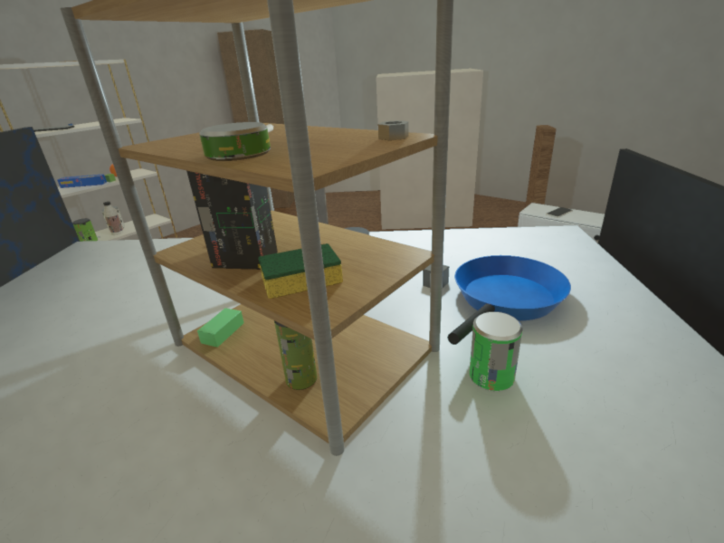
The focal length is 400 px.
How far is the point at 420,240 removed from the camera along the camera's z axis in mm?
1209

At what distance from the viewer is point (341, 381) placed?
680 millimetres

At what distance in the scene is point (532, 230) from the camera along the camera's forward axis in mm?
1226

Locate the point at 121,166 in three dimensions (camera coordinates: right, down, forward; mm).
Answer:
(-385, -169, 648)

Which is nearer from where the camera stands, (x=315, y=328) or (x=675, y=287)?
(x=315, y=328)

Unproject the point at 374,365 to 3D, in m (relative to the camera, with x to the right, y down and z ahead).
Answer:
(0.021, 0.164, 0.711)

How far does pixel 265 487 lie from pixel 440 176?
493 mm

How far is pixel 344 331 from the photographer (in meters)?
0.803

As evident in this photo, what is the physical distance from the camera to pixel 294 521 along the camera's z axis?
1.608ft

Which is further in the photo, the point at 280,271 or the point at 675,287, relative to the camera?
the point at 675,287

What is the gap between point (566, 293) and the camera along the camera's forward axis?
2.731 ft

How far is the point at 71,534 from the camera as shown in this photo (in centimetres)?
49.2

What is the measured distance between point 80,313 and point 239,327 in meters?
0.421

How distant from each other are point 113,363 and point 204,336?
18.1 cm

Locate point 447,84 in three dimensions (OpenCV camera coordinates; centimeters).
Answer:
(11.5, -25.0, 54.3)

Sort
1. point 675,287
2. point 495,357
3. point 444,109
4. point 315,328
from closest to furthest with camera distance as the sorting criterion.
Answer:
point 315,328, point 444,109, point 495,357, point 675,287

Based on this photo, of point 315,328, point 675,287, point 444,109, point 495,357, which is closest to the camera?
point 315,328

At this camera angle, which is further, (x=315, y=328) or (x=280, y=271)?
(x=280, y=271)

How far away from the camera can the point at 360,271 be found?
623 millimetres

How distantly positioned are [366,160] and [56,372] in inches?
28.64

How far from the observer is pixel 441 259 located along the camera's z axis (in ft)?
2.180

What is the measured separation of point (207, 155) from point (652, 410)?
2.388 feet

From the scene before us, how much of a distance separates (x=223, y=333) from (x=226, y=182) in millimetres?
333
